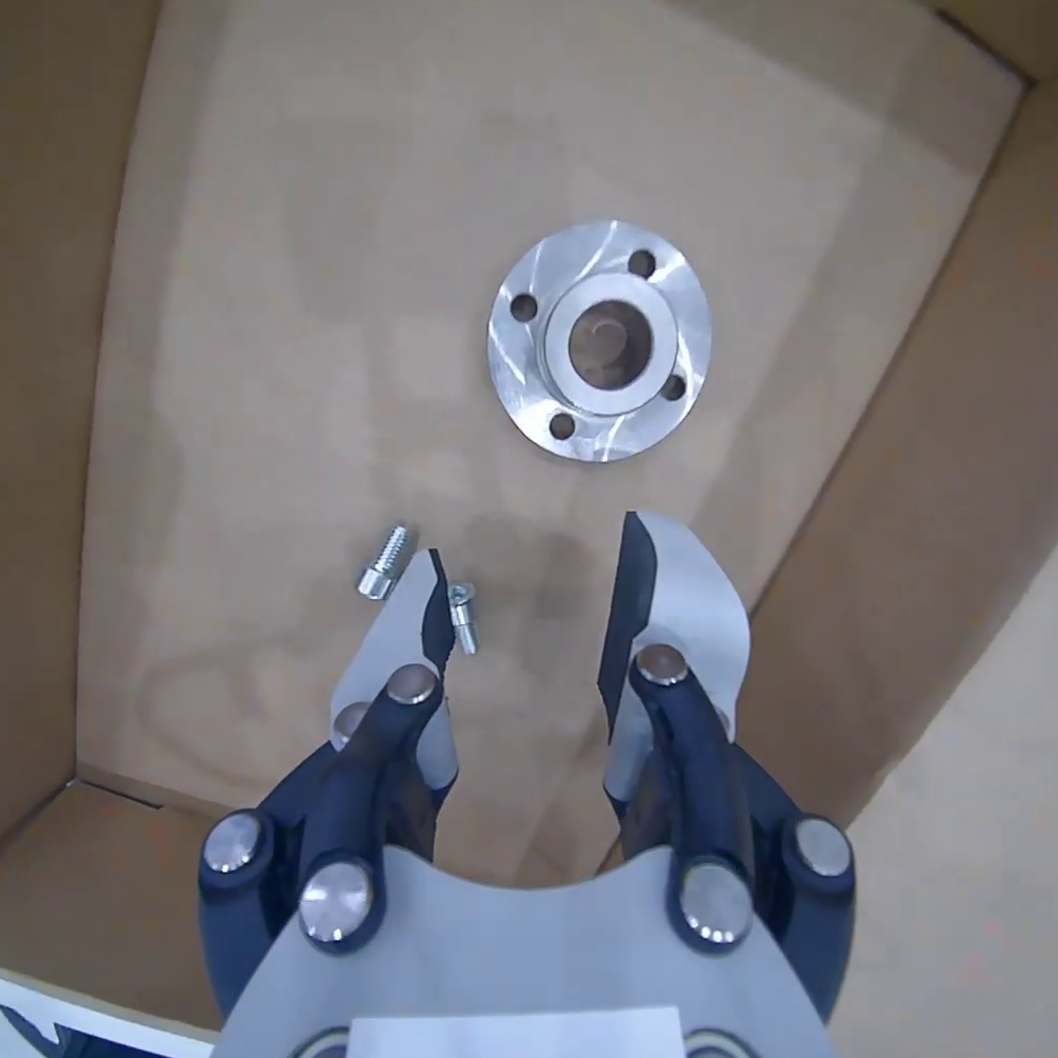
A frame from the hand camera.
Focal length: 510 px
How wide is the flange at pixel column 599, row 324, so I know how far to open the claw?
roughly 6 cm
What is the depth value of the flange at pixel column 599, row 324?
roughly 13 cm
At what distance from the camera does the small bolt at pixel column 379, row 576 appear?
roughly 14 cm
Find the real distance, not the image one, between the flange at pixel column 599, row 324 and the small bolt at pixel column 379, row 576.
roughly 9 cm
